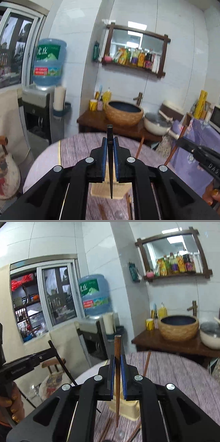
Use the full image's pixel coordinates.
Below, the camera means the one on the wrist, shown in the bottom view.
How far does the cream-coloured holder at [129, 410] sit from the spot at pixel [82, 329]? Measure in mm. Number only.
920
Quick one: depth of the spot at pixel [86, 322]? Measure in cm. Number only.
94.9
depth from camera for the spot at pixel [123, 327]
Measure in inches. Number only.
38.0
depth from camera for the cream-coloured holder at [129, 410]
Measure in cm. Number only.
24.4
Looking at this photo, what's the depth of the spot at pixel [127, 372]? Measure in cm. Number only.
8.2
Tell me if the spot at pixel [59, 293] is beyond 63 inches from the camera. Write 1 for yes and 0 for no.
0
